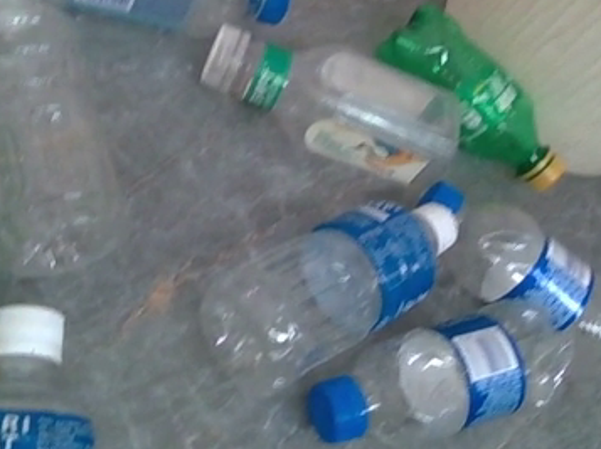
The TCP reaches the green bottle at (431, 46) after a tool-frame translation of 9.8 centimetres to the right, 6.8 centimetres down and 38.7 centimetres forward.
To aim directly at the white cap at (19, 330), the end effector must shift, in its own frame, down.
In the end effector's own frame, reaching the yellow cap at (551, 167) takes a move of 18.9 centimetres to the right, 15.1 centimetres down and 36.1 centimetres forward.
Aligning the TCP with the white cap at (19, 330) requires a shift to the left.
